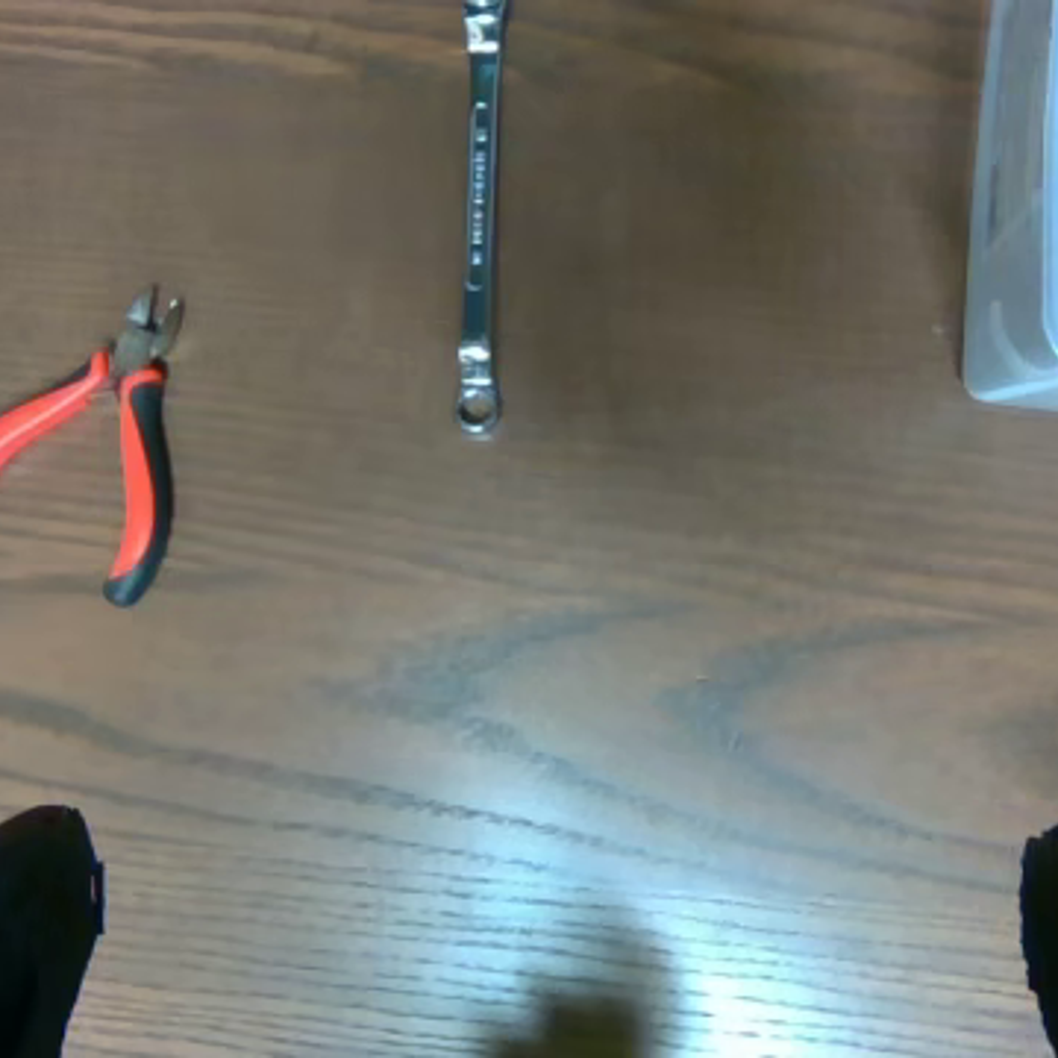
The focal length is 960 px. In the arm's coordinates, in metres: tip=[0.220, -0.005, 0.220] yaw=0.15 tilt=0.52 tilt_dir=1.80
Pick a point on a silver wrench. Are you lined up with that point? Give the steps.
Silver wrench: at (480, 401)
Going straight down, the gripper lands at: (590, 670)
Gap right in the picture ≈ -0.039 m
Gap up in the picture ≈ 0.093 m
Picture right, in the arm's axes = (cos(yaw), sin(yaw)) = (cos(0.15), sin(0.15)) = (0.989, 0.149)
Picture up, in the arm's axes = (-sin(yaw), cos(yaw)) = (-0.149, 0.989)
Move = gap right × picture right + gap up × picture up = -0.039 × (0.989, 0.149) + 0.093 × (-0.149, 0.989) = (-0.052, 0.086) m
Goal = tip + move = (0.220, -0.005) + (-0.052, 0.086) = (0.168, 0.081) m
Distance to move = √((-0.052)² + 0.086²) = 0.100 m
Lined up (within 0.02 m)? 0.100 ≥ 0.02, so no
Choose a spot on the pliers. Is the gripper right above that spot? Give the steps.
Pliers: at (121, 368)
Going straight down, the gripper lands at: (590, 670)
Gap right in the picture ≈ -0.166 m
Gap up in the picture ≈ 0.104 m
Picture right, in the arm's axes = (cos(yaw), sin(yaw)) = (cos(0.15), sin(0.15)) = (0.989, 0.149)
Picture up, in the arm's axes = (-sin(yaw), cos(yaw)) = (-0.149, 0.989)
Move = gap right × picture right + gap up × picture up = -0.166 × (0.989, 0.149) + 0.104 × (-0.149, 0.989) = (-0.180, 0.078) m
Goal = tip + move = (0.220, -0.005) + (-0.180, 0.078) = (0.040, 0.073) m
Distance to move = √((-0.180)² + 0.078²) = 0.196 m
Lined up (within 0.02 m)? 0.196 ≥ 0.02, so no
